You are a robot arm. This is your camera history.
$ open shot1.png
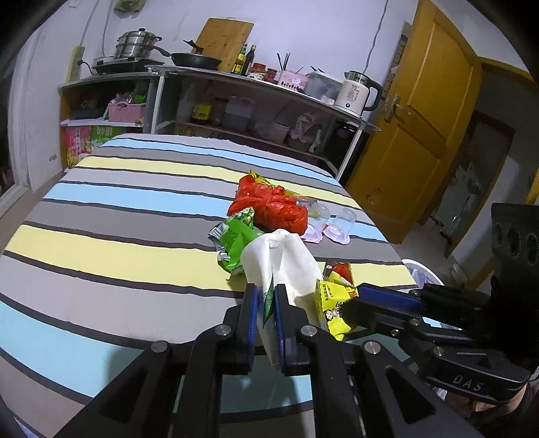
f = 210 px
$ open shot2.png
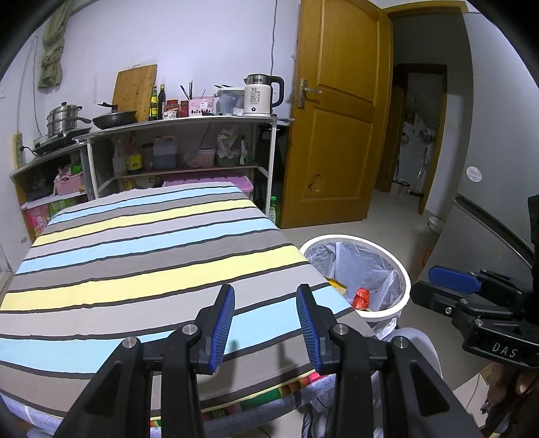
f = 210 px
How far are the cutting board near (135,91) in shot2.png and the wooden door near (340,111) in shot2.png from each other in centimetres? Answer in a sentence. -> A string stretched from the cutting board near (135,91) in shot2.png to the wooden door near (340,111) in shot2.png would measure 134.4cm.
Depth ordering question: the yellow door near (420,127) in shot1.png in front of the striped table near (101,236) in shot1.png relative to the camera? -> no
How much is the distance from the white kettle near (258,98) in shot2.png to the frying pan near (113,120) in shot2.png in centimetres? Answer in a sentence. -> Measured in 3D, the distance from the white kettle near (258,98) in shot2.png to the frying pan near (113,120) in shot2.png is 80.0cm.
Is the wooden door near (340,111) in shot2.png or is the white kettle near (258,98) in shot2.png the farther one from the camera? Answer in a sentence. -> Of the wooden door near (340,111) in shot2.png and the white kettle near (258,98) in shot2.png, the one sitting further away is the wooden door.
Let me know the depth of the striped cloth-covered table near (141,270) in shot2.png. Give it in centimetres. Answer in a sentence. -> The distance from the camera to the striped cloth-covered table near (141,270) in shot2.png is 26.1cm.
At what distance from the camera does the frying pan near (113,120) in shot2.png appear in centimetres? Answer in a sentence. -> In camera coordinates, the frying pan near (113,120) in shot2.png has a depth of 75.9cm.
